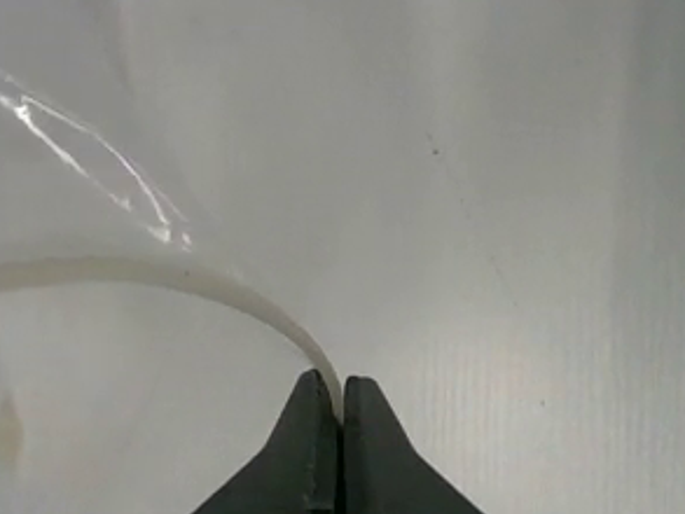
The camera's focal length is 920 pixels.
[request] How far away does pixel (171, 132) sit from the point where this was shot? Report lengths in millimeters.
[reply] 306
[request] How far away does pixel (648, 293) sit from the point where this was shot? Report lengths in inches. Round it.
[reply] 10
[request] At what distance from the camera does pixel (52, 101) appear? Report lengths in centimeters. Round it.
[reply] 31
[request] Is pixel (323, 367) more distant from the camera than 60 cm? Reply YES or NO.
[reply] NO
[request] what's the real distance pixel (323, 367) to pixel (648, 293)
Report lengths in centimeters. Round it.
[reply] 10
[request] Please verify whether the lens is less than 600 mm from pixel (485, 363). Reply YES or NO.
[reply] YES
